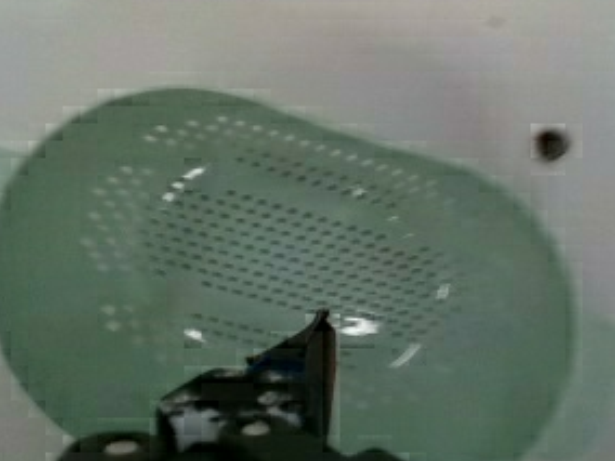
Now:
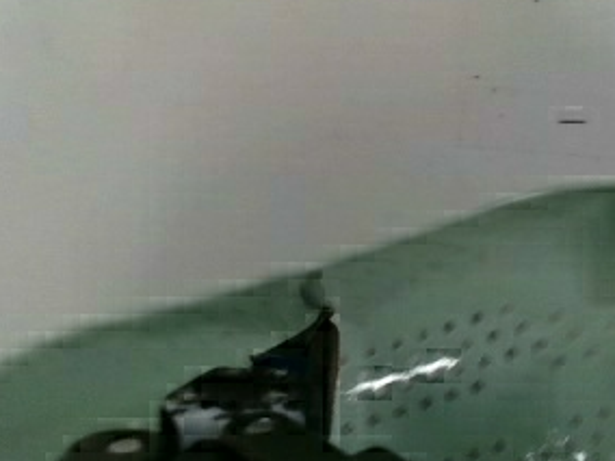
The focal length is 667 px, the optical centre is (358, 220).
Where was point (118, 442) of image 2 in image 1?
on the gripper
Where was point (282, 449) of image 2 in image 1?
on the gripper
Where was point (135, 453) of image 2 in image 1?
on the gripper
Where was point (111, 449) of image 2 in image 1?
on the gripper
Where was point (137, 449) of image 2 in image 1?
on the gripper
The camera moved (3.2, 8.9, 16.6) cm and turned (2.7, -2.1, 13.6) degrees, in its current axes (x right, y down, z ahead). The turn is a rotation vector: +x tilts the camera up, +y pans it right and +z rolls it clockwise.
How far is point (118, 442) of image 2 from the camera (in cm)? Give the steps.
Same point in image 1: it moves with the camera, so can't triangulate
Depth ~ 9.8 cm
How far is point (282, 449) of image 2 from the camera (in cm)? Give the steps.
Same point in image 1: it moves with the camera, so can't triangulate
Depth ~ 9.8 cm
